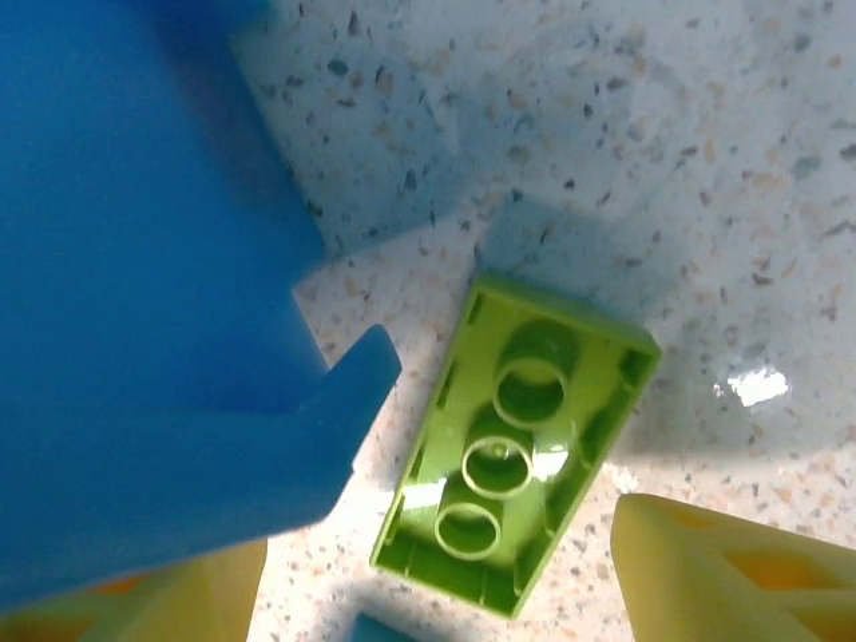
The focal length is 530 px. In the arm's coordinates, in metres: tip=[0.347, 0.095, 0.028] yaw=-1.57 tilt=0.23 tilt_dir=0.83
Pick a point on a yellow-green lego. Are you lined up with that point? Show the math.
Yellow-green lego: at (545, 375)
Where the gripper would land: (445, 492)
Offset right in the picture ≈ 0.017 m
Offset up in the picture ≈ 0.024 m
Picture right, in the arm's axes = (cos(yaw), sin(yaw)) = (cos(-1.57), sin(-1.57)) = (0.001, -1.000)
Picture up, in the arm's axes = (-sin(yaw), cos(yaw)) = (1.000, 0.001)
Move = offset right × picture right + offset up × picture up = 0.017 × (0.001, -1.000) + 0.024 × (1.000, 0.001) = (0.024, -0.017) m
New position = tip + move = (0.347, 0.095) + (0.024, -0.017) = (0.371, 0.078) m
Distance to move = √(0.024² + (-0.017)²) = 0.029 m
Lined up (within 0.02 m)? 0.029 ≥ 0.02, so no
